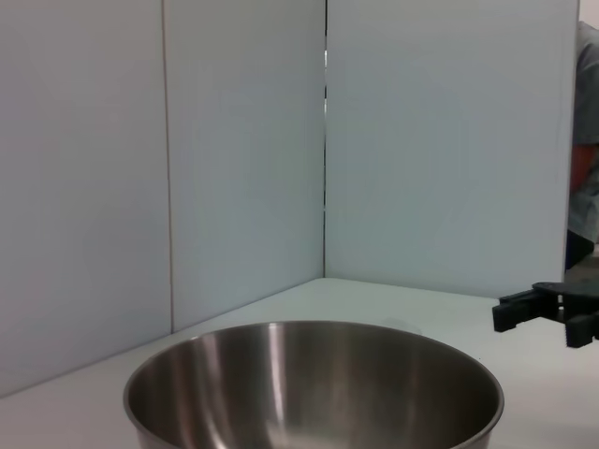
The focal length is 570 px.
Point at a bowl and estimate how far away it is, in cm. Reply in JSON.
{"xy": [313, 384], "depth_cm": 43.6}
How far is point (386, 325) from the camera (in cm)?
74.7
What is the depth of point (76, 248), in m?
0.582
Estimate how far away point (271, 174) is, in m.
0.882
